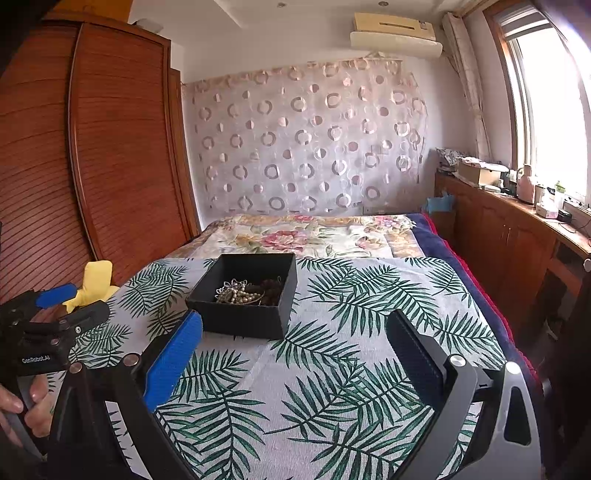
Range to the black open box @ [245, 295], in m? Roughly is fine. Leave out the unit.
0.3
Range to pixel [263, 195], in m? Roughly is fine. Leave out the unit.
2.2
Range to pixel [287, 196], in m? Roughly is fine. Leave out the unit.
2.2
